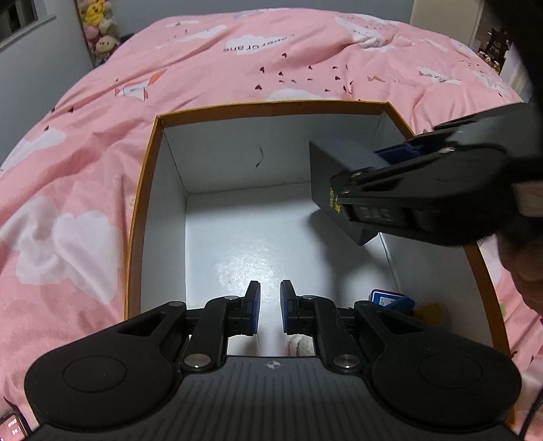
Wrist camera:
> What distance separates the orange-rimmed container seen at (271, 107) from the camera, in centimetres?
20.0
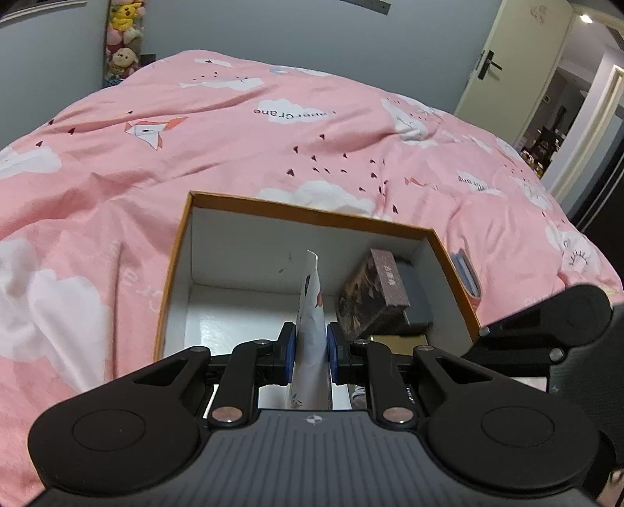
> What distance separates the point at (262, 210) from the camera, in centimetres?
21.4
